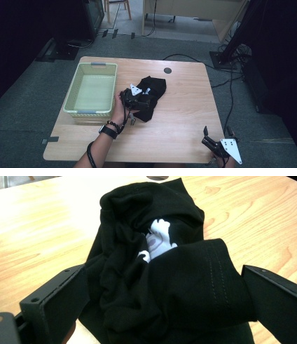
| depth at pixel (132,185) | 17 centimeters |
| the bunched black garment at (164,281) z-depth | 11 centimeters |
| sensor-to-pixel (132,312) distance | 11 centimeters |
| camera-to-pixel (96,282) distance | 14 centimeters |
| dist the bunched black garment at (164,281) to pixel (96,282) | 7 centimeters |
